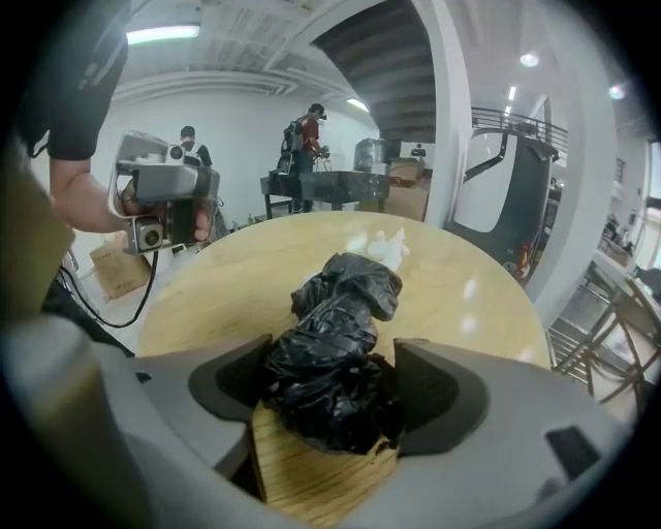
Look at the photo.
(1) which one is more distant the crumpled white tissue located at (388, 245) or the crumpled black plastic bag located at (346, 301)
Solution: Probably the crumpled white tissue.
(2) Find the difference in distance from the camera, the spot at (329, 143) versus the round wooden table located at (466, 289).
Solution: 2966 mm, approximately.
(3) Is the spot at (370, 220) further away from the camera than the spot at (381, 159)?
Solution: Nope.
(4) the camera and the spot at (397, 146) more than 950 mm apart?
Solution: Yep.
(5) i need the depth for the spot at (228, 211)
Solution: 2339 mm.
